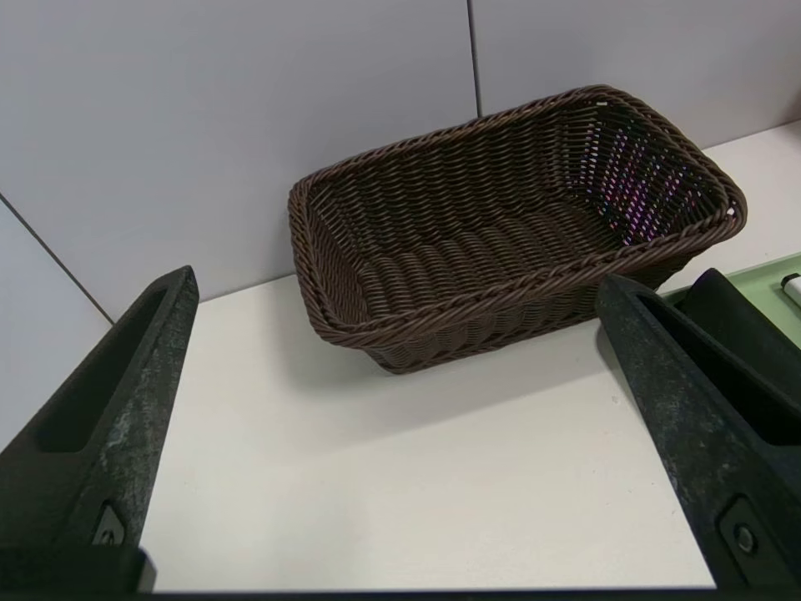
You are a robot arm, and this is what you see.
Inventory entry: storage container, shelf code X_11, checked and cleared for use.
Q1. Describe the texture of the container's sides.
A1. They have a woven, wicker-like texture with a braided rim.

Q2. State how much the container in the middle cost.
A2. Can't tell from the photo.

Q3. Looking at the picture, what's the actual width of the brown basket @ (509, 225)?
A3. 19.5 cm

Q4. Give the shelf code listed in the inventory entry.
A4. The shelf code is X_11.

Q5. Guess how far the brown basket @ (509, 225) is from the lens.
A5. 50.6 cm

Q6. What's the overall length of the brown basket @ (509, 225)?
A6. 29.8 cm

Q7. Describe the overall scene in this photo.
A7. An empty dark brown woven basket sits on a white surface against pale grey panels. Two dark gripper fingers reach in from the left and right edges. Part of a green item with a small white and black object on it shows at the right.

